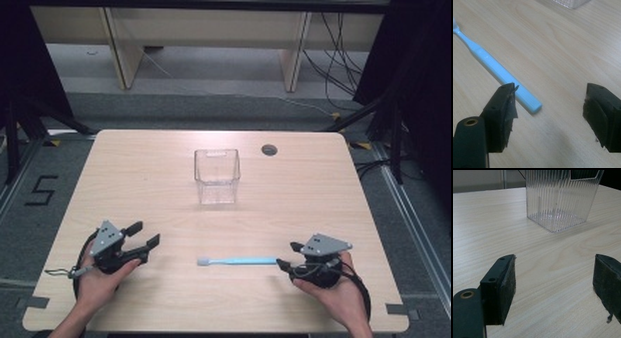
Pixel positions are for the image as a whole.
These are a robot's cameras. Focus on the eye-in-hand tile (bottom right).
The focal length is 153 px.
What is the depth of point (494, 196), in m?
0.383
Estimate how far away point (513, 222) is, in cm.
28.1
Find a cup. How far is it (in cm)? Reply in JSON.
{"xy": [560, 199], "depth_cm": 22.4}
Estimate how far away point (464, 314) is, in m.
0.054
